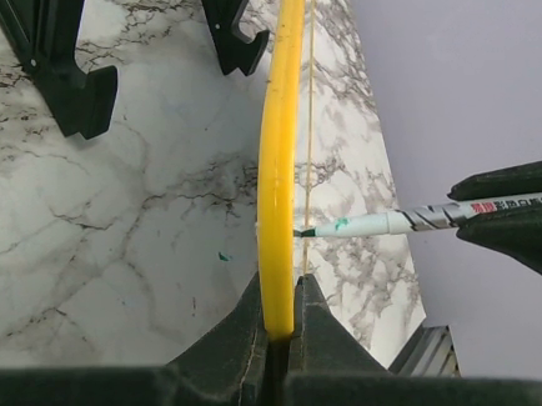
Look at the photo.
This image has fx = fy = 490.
the marker at pixel x=455, y=215 depth: 18.2 centimeters.
distance from camera to the spot at x=300, y=119: 42.4 centimeters.
closest between the spot at x=391, y=230 and the spot at x=166, y=71: The spot at x=391, y=230.
